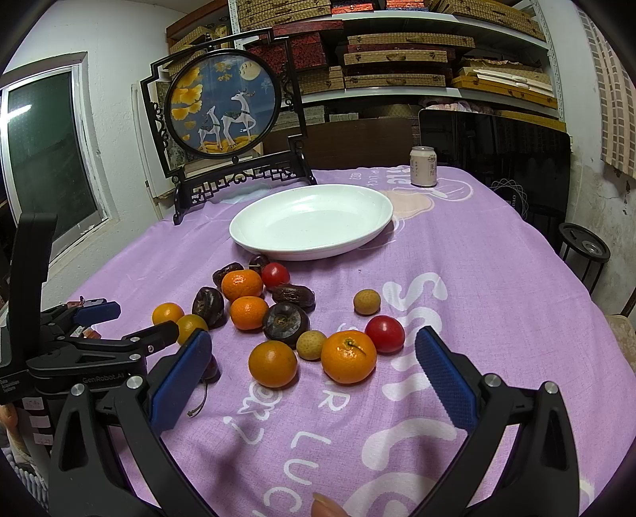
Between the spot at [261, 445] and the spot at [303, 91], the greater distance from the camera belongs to the spot at [303, 91].
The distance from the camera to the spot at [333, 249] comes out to 28.0cm.
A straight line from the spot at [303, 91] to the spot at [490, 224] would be 118.1cm long.
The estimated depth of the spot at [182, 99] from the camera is 45.4cm.
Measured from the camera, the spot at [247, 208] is 42.6cm away.
